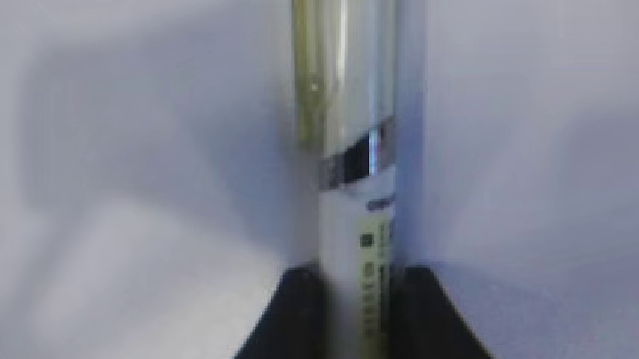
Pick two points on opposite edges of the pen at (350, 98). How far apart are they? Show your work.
Actual span ~ 1.5 cm
Opposite edges: (297, 98), (394, 98)
Span in pixels = 394 - 297 = 97 px
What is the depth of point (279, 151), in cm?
11.5
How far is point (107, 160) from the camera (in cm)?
11.7
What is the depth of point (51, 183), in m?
0.119
